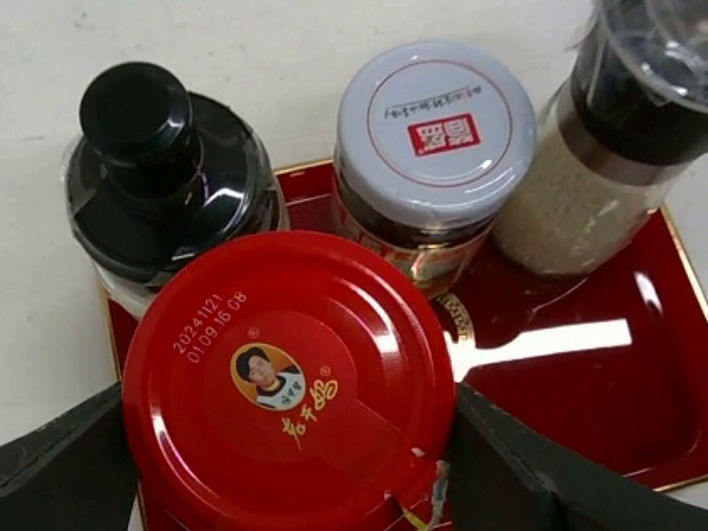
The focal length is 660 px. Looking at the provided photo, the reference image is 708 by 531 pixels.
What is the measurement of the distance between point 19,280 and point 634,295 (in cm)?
27.0

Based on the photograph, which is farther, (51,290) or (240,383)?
(51,290)

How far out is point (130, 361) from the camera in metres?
0.128

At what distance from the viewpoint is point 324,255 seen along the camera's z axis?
136 mm

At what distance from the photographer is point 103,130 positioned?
0.144m

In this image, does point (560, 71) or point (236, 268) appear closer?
point (236, 268)

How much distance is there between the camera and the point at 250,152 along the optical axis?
0.181m

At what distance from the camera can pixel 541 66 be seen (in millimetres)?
337

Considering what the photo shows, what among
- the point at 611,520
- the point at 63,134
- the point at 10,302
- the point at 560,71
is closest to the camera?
the point at 611,520

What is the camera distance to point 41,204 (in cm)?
29.3

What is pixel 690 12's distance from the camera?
180mm

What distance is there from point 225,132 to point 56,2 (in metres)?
0.214

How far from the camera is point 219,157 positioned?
6.92 inches

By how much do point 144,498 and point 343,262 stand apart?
14.9 cm

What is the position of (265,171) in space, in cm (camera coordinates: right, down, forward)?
(-2.5, -2.6, 18.4)

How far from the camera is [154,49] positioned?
0.327 metres

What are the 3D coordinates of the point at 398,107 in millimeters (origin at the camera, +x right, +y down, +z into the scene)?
(13, -48, 209)

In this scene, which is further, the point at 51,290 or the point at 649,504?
the point at 51,290

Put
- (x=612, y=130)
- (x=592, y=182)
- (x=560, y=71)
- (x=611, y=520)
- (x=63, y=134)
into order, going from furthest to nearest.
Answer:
1. (x=560, y=71)
2. (x=63, y=134)
3. (x=592, y=182)
4. (x=612, y=130)
5. (x=611, y=520)

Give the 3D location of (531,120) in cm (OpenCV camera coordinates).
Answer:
(5.4, -4.4, 21.0)

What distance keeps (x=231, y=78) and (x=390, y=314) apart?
0.741 feet

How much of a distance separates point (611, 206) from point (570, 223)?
0.017 meters

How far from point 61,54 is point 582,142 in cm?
24.9
